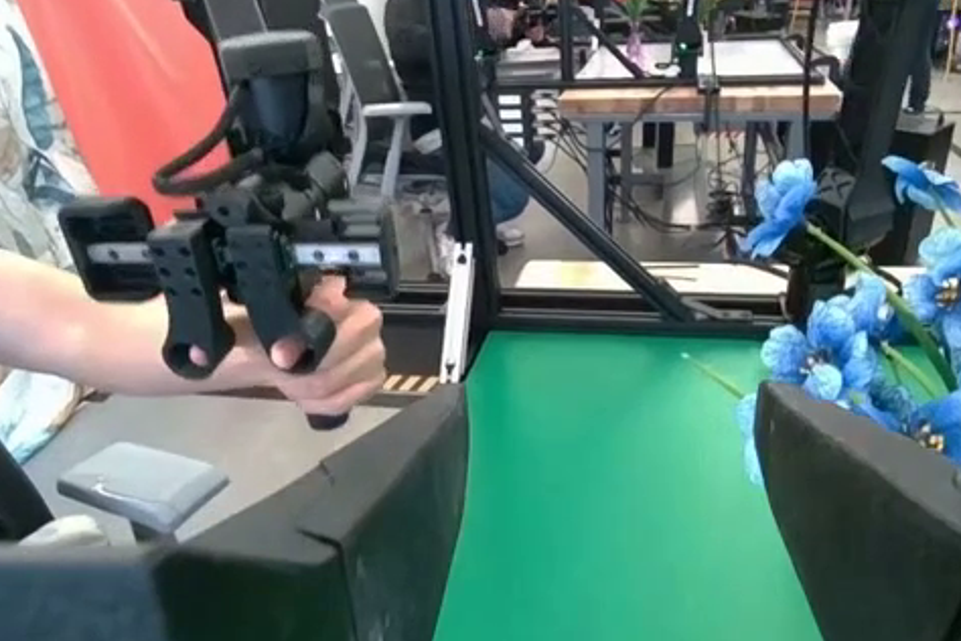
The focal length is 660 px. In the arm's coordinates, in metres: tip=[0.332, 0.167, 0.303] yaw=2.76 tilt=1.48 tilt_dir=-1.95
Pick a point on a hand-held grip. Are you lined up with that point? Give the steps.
Hand-held grip: at (254, 278)
Where the gripper would land if lowered straight down: below the picture
Error right in the picture ≈ -0.148 m
Error up in the picture ≈ 0.192 m
Picture right, in the arm's axes = (cos(yaw), sin(yaw)) = (cos(2.76), sin(2.76)) = (-0.928, 0.372)
Picture up, in the arm's axes = (-sin(yaw), cos(yaw)) = (-0.372, -0.928)
Move = error right × picture right + error up × picture up = -0.148 × (-0.928, 0.372) + 0.192 × (-0.372, -0.928) = (0.066, -0.233) m
Target = tip + move = (0.332, 0.167) + (0.066, -0.233) = (0.398, -0.066) m
Length of the move = √(0.066² + (-0.233)²) = 0.242 m
Lined up (within 0.02 m)? 0.242 ≥ 0.02, so no
